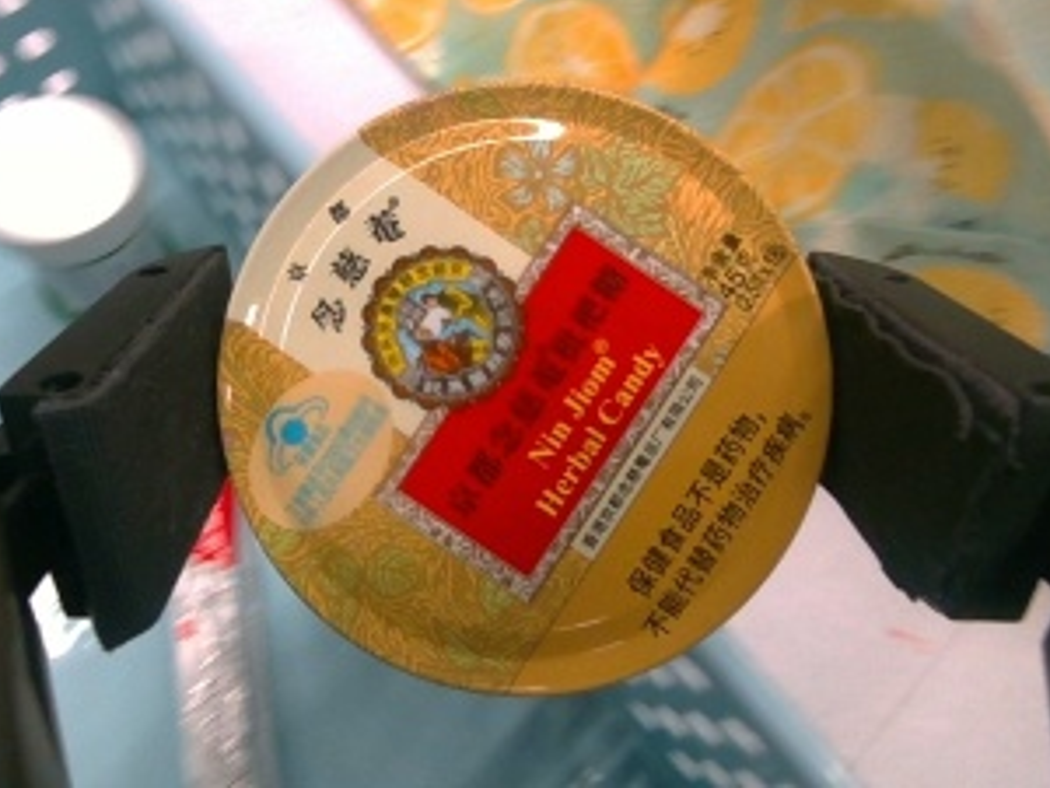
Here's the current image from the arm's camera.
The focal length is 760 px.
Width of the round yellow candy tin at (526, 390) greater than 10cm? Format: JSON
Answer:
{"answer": false}
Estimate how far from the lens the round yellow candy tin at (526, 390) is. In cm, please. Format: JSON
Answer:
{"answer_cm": 8.0}
